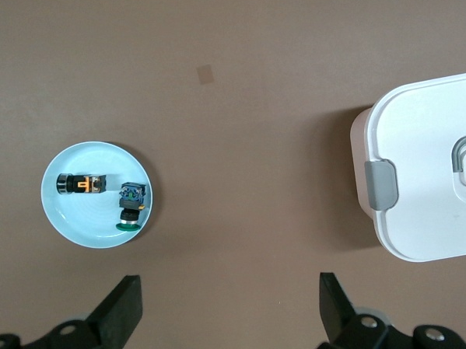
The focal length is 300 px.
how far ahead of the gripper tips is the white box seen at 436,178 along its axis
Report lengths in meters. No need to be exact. 0.22
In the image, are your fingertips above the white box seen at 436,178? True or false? False
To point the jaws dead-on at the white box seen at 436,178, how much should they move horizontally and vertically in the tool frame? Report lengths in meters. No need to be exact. 0.25 right and 0.03 up
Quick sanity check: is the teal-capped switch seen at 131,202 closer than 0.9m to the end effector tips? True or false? True
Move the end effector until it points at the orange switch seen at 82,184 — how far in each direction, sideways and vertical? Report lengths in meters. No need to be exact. 0.26 left and 0.00 up
